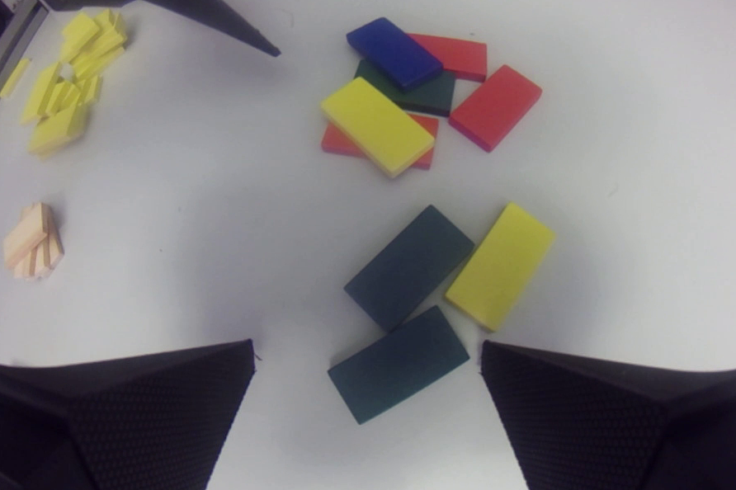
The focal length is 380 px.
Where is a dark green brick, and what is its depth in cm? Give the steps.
Position in the image: (399, 363)
Opposite edges: (343, 399), (454, 330)
Size in the image = sqrt((454 - 343)^2 + (399 - 330)^2) = 131 px
Real size ≈ 4.2 cm
Distance = focal length * real size / size in the image = 380 * 4.2 / 131 = 12.2 cm
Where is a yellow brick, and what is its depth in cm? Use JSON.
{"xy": [502, 265], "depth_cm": 12.2}
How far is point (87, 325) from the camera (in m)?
0.134
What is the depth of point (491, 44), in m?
0.153
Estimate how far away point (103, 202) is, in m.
0.149
